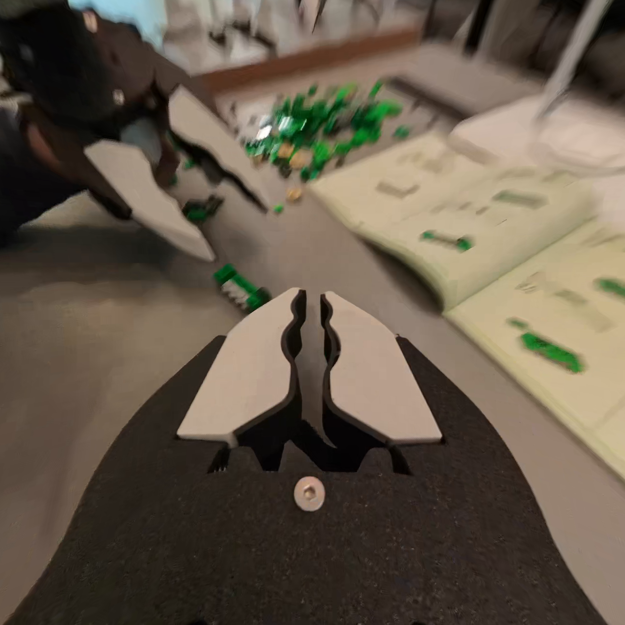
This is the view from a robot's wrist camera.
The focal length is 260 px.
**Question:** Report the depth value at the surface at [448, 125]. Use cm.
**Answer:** 33.1 cm.

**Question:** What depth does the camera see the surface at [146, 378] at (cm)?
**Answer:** 17.4 cm from the camera.

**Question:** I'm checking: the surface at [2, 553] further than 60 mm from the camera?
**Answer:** Yep.

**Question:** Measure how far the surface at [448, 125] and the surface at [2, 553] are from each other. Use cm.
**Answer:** About 52.2 cm.

